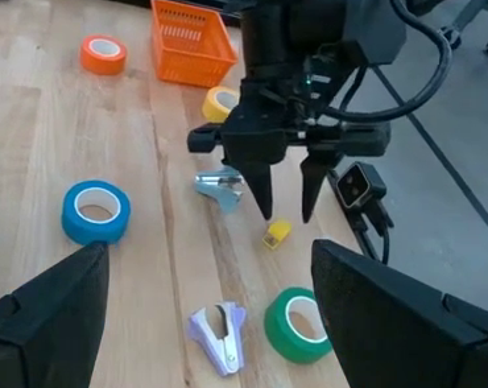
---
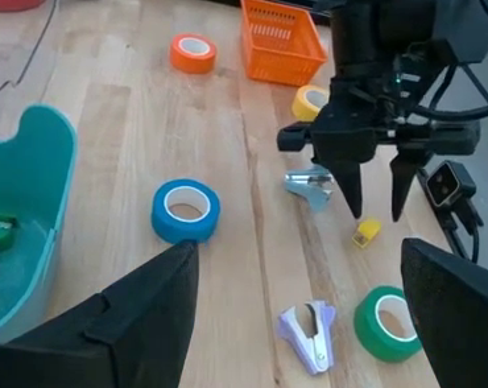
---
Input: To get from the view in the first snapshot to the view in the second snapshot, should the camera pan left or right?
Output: left
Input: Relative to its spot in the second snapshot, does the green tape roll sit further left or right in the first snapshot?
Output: left
